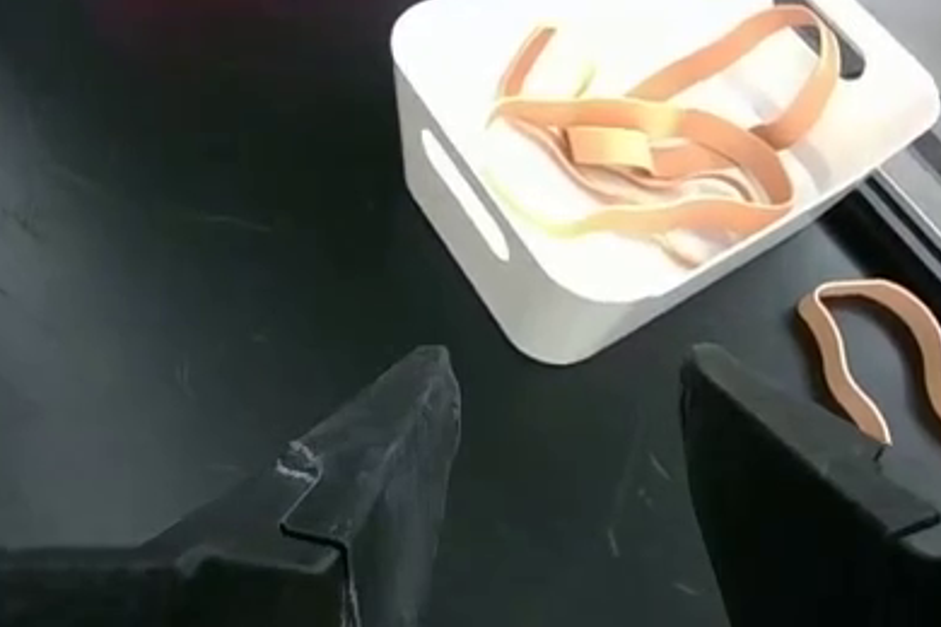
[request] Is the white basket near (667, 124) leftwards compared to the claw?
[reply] No
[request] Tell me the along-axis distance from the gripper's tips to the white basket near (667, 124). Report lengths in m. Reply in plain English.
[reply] Only counting the approach direction, the white basket near (667, 124) is forward of the fingertip plane by 0.257 m.
